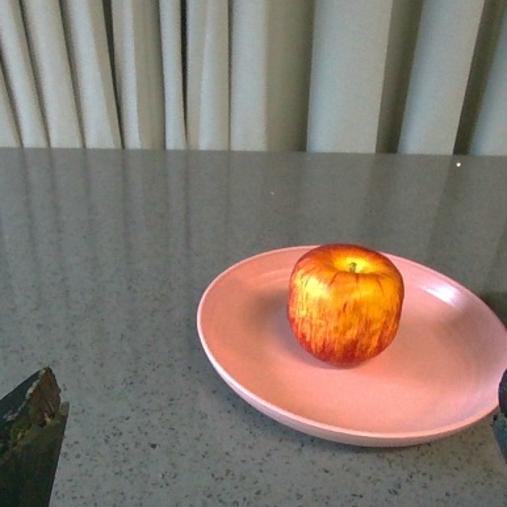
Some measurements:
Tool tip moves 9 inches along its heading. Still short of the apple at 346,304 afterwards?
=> no
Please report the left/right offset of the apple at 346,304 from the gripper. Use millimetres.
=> right: 60 millimetres
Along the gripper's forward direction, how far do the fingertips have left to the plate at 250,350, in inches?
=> 7.4 inches
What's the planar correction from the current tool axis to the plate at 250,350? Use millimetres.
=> right: 9 millimetres; down: 146 millimetres
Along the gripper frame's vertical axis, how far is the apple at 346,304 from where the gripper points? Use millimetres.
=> down: 97 millimetres
